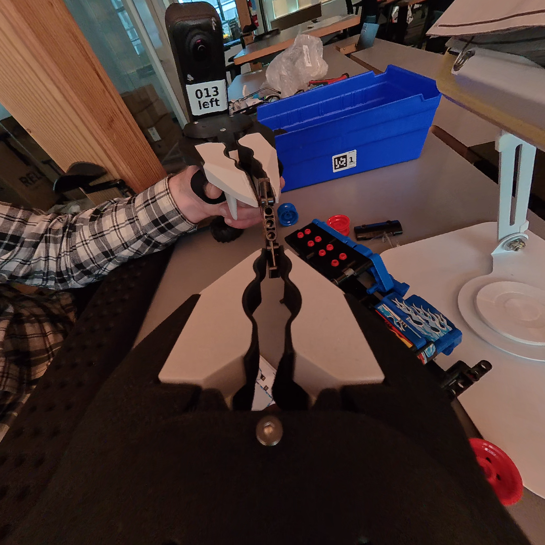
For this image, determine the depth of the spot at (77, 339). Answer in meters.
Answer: 0.290m.
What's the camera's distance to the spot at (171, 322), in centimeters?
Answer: 8.1cm.
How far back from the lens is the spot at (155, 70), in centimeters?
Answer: 347.4cm.
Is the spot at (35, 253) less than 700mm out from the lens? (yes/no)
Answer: Yes.
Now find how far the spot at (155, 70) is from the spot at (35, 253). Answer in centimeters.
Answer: 459.6cm.
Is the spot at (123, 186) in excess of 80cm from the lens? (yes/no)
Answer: No.
